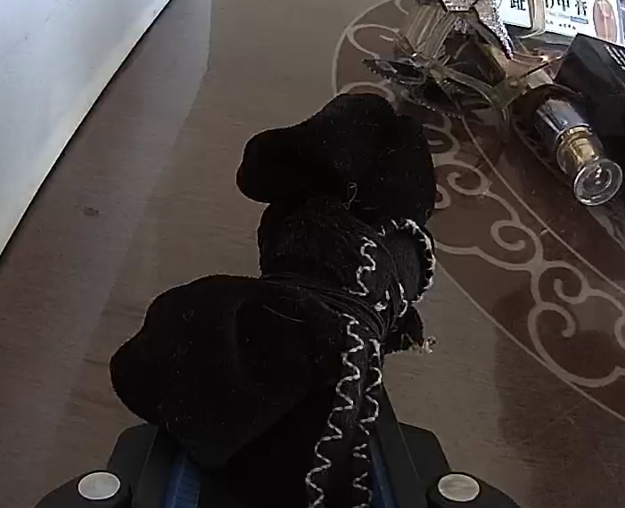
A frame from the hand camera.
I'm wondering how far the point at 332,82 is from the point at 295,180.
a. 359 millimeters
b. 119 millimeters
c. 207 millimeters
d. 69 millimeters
b.
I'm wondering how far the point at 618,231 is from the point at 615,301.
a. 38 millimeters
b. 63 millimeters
a.
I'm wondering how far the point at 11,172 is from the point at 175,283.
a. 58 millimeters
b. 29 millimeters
a.
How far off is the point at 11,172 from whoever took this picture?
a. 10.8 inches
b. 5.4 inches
b.
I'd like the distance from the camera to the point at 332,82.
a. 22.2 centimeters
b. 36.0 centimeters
a.
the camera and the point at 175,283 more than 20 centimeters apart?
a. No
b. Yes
a.
